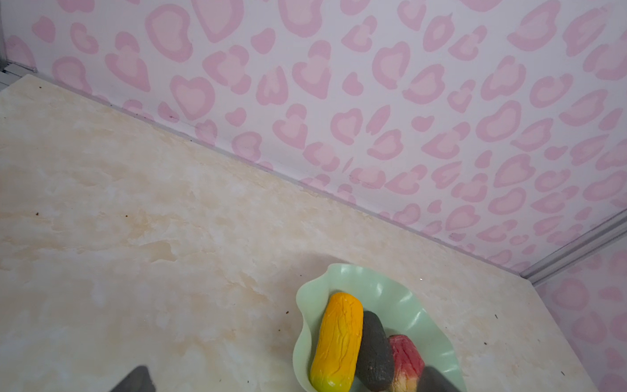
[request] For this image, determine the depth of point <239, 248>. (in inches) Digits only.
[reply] 15.9
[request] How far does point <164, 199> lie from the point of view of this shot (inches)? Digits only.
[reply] 15.6
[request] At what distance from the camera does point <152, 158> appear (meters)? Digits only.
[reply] 0.433
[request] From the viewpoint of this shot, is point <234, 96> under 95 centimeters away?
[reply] yes
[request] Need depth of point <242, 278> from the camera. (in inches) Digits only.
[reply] 14.8
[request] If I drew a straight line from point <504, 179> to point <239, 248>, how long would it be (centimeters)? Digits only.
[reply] 55.5
